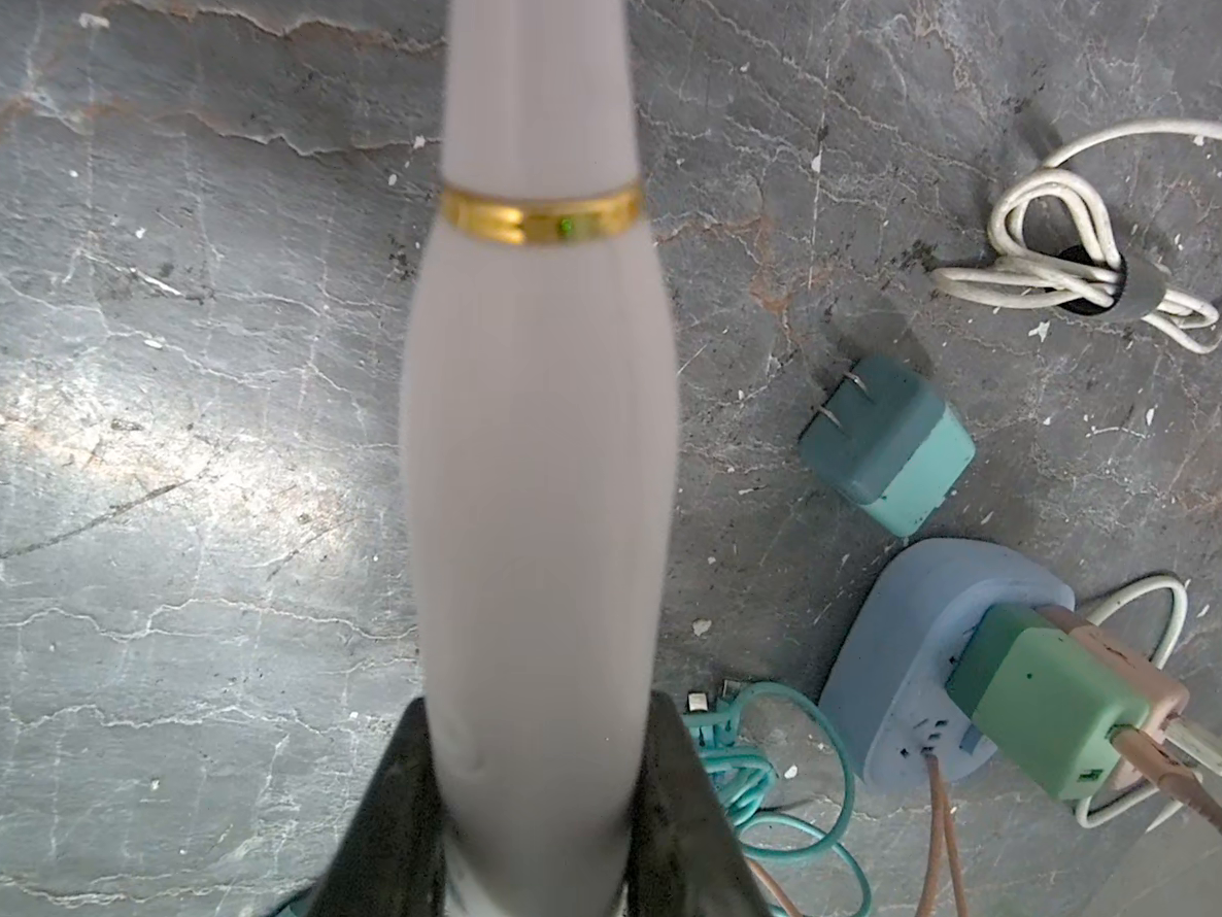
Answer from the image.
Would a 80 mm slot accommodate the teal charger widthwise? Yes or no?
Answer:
yes
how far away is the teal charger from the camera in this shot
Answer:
212 mm
